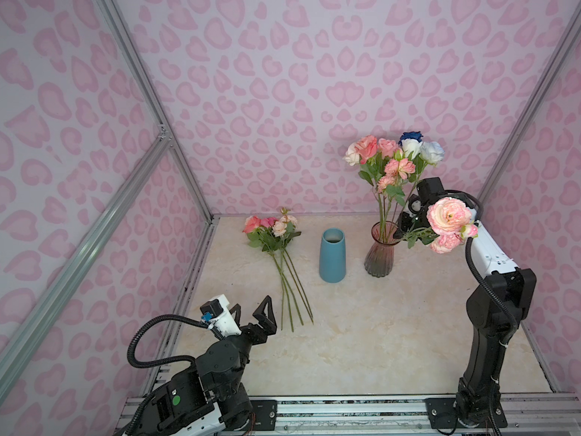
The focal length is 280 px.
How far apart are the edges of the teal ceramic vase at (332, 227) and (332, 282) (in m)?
0.231
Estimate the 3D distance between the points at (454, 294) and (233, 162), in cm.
94.8
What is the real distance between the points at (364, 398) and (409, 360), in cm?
17.7
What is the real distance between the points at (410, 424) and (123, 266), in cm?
89.3
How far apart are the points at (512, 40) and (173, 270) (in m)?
1.294
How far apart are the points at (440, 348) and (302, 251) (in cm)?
59.1
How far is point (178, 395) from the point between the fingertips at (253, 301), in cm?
24.2
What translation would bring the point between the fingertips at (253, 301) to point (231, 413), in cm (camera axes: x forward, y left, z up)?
-5.2, 3.7, -24.2
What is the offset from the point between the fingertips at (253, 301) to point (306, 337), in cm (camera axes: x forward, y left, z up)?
20.5, -11.6, -16.1
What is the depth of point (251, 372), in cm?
82.7
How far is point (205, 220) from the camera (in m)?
1.259
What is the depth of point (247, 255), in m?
1.095
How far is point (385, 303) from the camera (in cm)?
96.5
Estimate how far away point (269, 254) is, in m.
1.081
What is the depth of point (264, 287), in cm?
100.5
